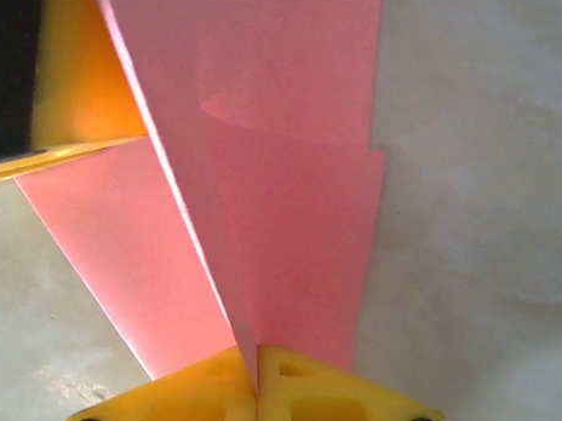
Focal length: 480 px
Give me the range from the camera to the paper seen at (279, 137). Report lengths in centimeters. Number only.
10.3
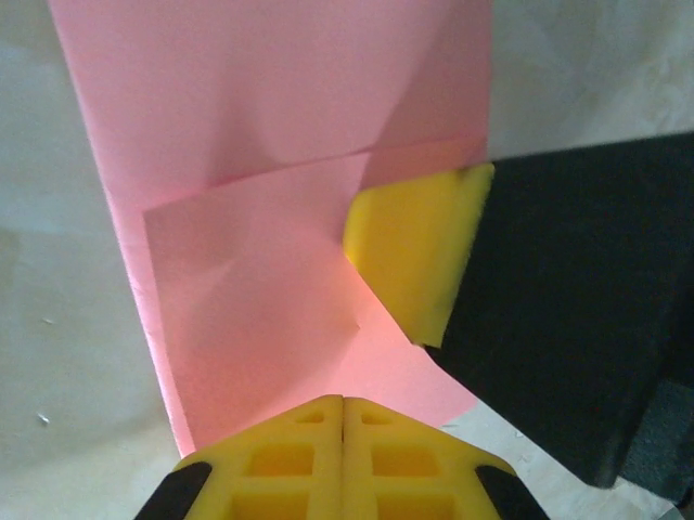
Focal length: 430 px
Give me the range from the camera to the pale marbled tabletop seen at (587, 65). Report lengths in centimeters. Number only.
13.3
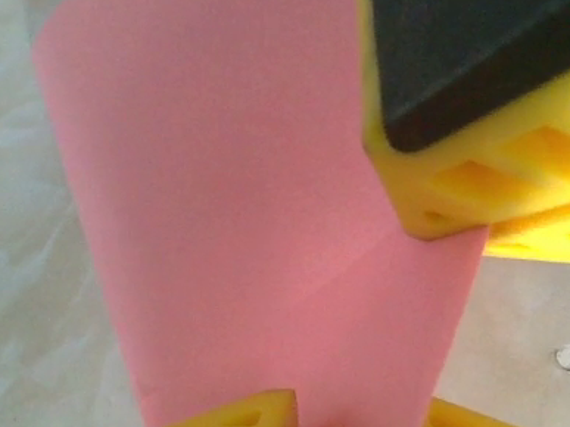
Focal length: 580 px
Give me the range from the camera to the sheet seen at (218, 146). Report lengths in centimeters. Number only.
14.5
